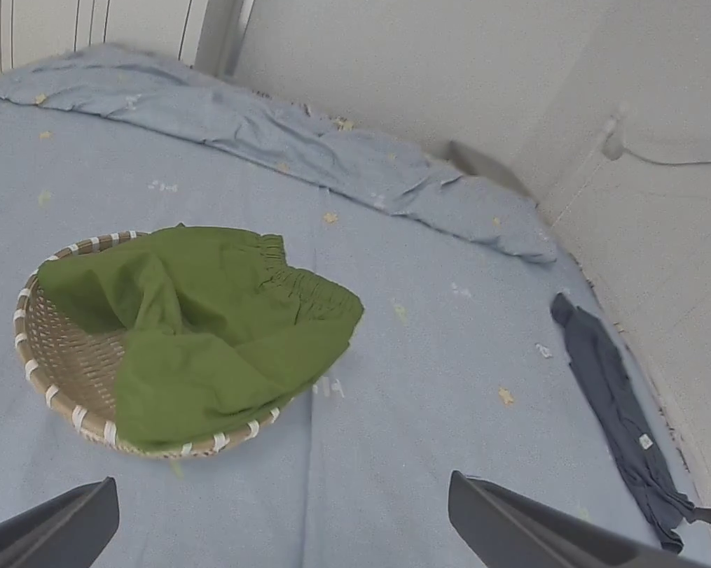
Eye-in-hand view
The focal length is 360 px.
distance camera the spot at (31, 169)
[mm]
approx. 452 mm
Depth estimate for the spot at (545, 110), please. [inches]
approx. 70.4 in
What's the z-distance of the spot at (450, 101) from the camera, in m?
approx. 1.732 m
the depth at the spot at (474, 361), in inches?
approx. 24.0 in
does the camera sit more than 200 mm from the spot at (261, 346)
yes
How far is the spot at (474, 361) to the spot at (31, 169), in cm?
approx. 83.2 cm
